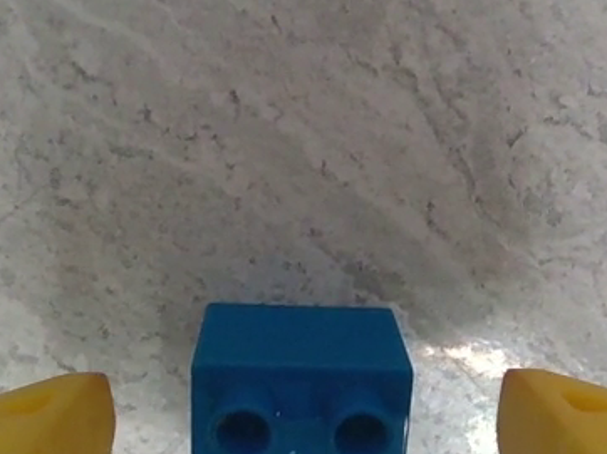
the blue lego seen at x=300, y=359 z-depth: 0.097 m
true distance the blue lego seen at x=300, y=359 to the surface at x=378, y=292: 0.021 m
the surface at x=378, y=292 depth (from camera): 0.112 m
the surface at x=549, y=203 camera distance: 0.108 m
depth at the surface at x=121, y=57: 0.098 m
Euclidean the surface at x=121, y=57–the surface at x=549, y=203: 0.072 m
